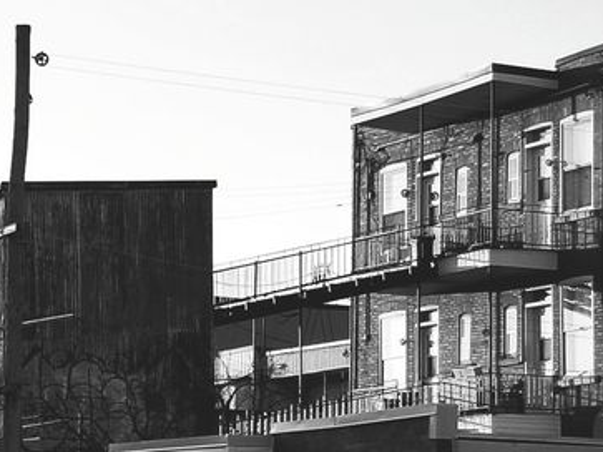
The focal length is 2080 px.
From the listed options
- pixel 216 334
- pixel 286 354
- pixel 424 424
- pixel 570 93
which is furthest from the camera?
pixel 216 334

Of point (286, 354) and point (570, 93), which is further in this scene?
point (286, 354)

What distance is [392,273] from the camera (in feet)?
137

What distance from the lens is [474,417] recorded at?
39.4 meters

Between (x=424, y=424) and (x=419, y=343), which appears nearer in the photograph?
(x=424, y=424)

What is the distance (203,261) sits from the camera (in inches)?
1850

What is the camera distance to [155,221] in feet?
154

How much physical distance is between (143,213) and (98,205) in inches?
40.9

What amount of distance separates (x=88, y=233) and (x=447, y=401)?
31.9 ft

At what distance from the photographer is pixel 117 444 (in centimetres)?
4187

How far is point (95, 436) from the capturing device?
4574 cm

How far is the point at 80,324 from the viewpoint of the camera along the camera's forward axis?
46.6m

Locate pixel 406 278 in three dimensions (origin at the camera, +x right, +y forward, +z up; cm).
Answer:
(208, 4162, -104)

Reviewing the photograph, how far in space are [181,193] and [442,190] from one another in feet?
21.3

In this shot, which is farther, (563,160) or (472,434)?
(563,160)

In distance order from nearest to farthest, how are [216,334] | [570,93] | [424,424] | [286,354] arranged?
[424,424] < [570,93] < [286,354] < [216,334]

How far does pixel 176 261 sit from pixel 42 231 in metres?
3.12

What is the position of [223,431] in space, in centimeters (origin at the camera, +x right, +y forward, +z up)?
(-171, 4550, -449)

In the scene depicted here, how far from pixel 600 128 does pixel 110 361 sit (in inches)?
512

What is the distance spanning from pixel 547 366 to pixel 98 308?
36.7 ft

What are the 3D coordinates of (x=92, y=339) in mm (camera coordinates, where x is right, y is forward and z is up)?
(-4704, 46607, -2560)

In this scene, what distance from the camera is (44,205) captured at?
46895 millimetres

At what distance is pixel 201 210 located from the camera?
4723 cm
